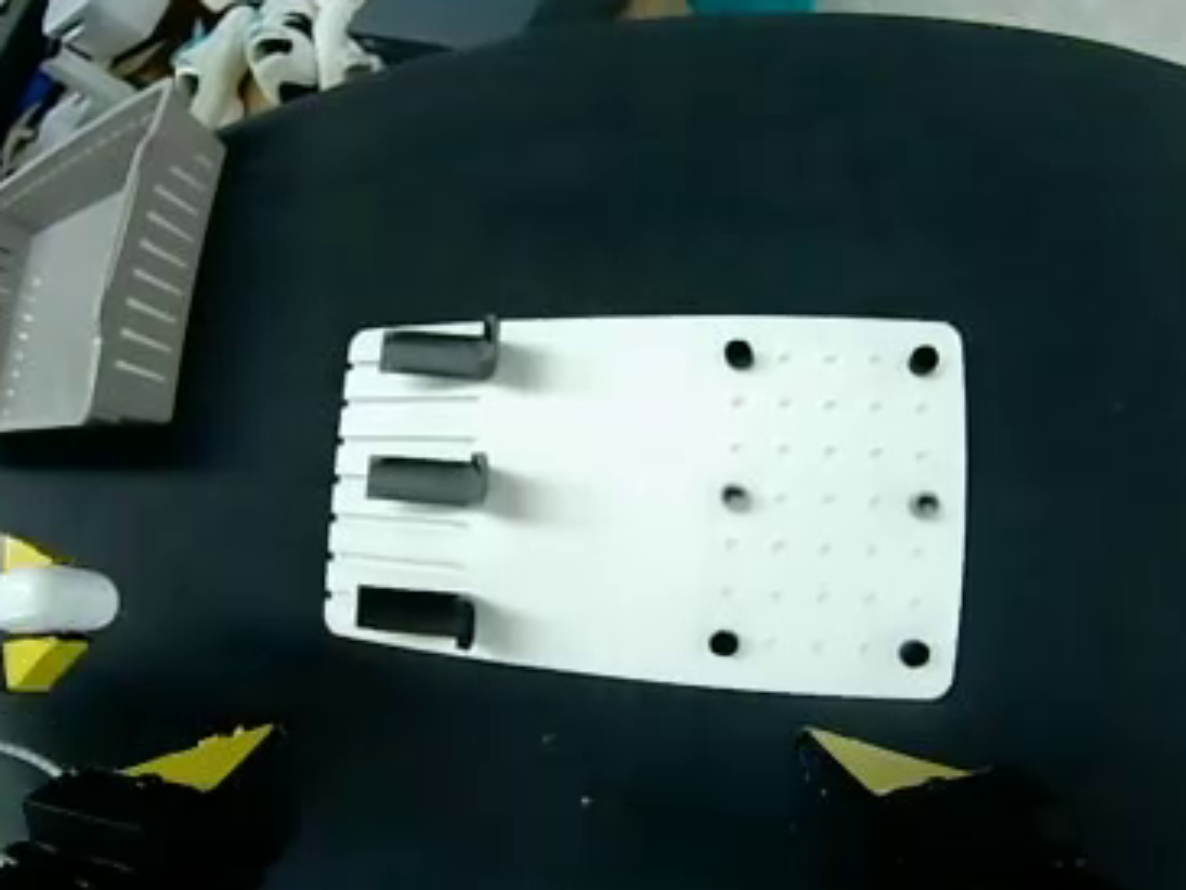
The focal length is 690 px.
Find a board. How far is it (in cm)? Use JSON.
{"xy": [820, 501], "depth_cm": 26.5}
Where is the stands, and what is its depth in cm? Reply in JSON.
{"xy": [427, 482], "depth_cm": 29.7}
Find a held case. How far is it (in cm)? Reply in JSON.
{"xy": [47, 602], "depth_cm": 19.1}
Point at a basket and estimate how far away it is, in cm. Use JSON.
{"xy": [89, 258], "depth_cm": 48.0}
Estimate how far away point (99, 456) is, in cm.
43.8
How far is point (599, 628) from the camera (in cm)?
29.2
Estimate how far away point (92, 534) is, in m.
0.433
